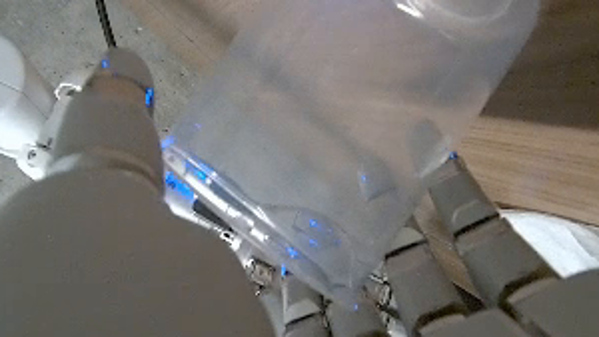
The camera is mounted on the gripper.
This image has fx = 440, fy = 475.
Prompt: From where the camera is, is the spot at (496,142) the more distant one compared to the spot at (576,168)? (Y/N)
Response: Y.

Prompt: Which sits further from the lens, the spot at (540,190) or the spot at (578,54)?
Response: It would be the spot at (540,190).

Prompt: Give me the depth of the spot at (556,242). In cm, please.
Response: 25.1cm from the camera.

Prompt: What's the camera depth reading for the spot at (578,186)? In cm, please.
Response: 20.0cm.

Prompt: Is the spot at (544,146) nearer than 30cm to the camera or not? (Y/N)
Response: Y.

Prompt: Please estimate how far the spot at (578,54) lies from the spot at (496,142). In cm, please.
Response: The distance is about 8.6cm.

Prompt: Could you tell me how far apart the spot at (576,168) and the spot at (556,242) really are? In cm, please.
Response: 7.9cm

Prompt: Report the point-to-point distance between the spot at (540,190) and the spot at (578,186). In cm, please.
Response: Close to 3.1cm.

